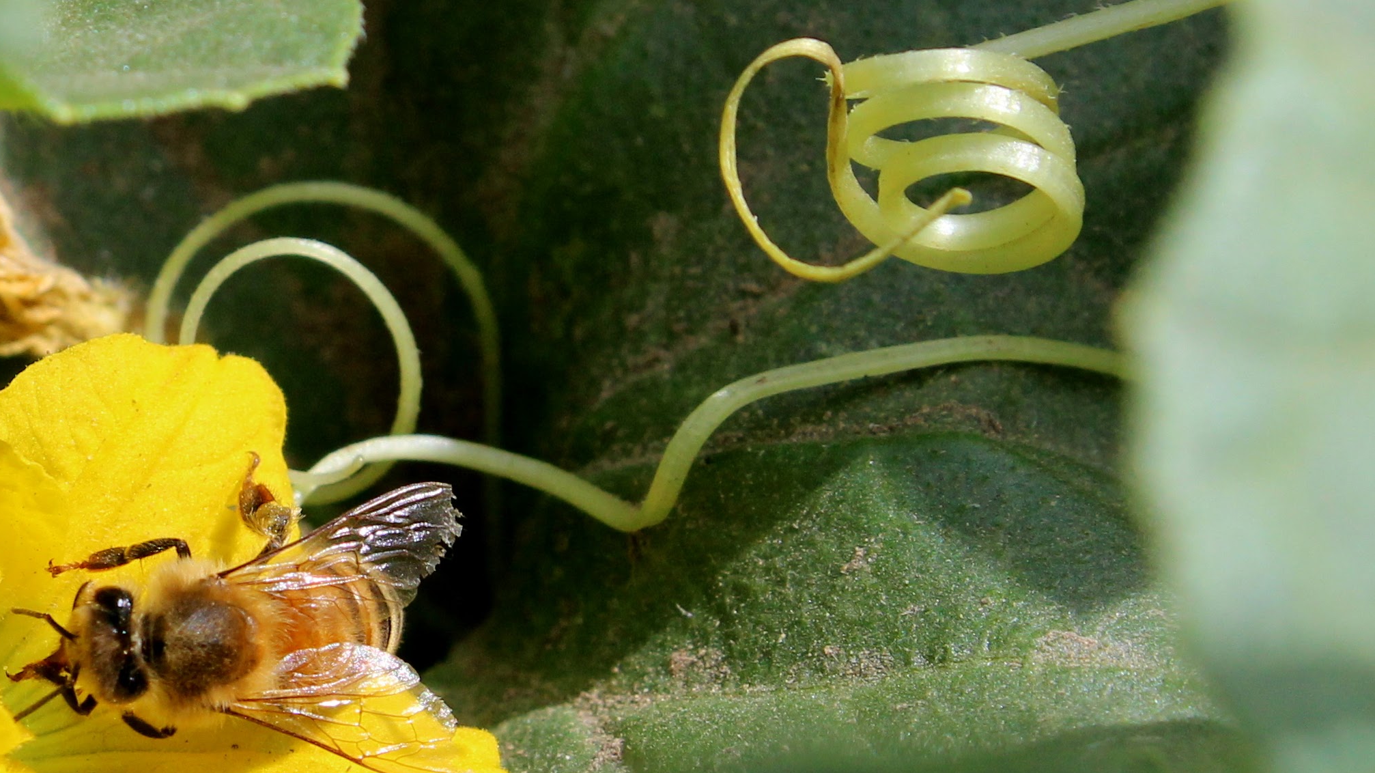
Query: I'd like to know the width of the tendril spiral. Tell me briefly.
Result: It measures about 0.3 inches.
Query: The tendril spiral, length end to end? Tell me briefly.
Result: I'd put the tendril spiral at 0.5 inches.
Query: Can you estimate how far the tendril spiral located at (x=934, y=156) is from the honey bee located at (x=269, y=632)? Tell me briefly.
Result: Close to 1.1 inches.
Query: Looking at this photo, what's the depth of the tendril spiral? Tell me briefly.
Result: That's 3.0 inches.
